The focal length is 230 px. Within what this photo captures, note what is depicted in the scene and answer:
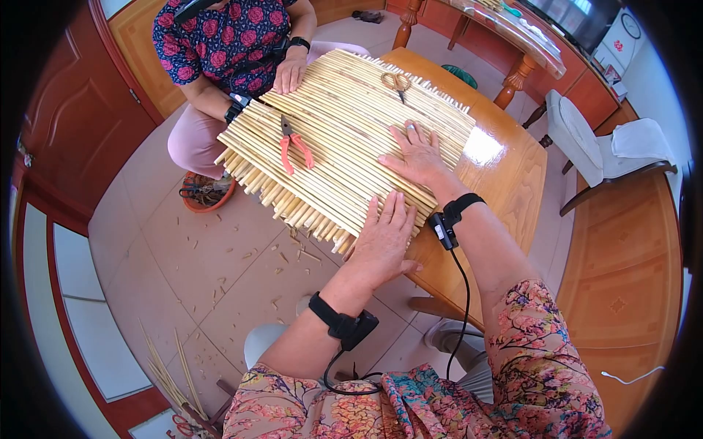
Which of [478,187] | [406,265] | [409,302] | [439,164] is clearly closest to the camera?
[406,265]

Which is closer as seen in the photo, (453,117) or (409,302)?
(453,117)

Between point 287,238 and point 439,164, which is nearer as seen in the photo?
point 439,164

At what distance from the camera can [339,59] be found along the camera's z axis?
0.522 m

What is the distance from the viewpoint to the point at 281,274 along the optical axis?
0.784m

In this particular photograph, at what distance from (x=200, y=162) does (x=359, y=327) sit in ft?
1.884

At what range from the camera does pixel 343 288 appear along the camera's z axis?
29.0 centimetres

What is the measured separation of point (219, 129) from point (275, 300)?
1.979ft

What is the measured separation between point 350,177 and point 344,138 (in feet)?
0.292

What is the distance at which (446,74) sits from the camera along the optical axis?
576 mm

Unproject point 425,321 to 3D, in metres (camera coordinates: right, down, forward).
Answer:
(0.280, 0.404, 0.774)

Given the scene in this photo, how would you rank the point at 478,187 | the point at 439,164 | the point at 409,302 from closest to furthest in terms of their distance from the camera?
1. the point at 439,164
2. the point at 478,187
3. the point at 409,302

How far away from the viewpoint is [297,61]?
0.460m

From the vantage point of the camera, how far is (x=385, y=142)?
0.430 metres

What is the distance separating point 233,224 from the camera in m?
0.814

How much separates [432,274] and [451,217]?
11.4cm

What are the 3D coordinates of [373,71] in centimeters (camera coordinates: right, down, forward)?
(5.4, -38.9, 51.0)

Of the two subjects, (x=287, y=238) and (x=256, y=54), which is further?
(x=287, y=238)

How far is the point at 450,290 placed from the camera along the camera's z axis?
368 millimetres

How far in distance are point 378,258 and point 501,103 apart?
949 mm

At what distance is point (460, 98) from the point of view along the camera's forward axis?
541 mm

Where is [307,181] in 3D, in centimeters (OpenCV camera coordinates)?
(-8.1, -6.2, 39.0)

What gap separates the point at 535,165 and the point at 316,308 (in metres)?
0.694
